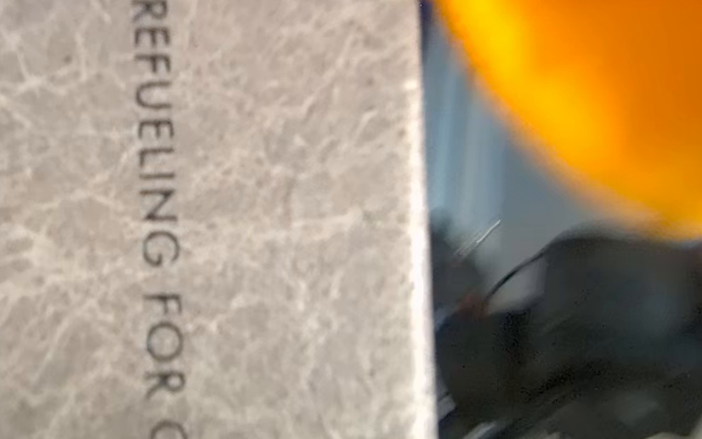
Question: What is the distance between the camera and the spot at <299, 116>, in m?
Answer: 0.081 m

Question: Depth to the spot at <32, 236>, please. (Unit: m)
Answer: 0.067 m

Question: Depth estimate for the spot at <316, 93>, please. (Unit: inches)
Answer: 3.2 in

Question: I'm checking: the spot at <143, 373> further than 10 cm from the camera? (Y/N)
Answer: N

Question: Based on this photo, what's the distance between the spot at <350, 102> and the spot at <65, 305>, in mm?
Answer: 47 mm

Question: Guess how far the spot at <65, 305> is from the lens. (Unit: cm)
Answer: 6.9 cm

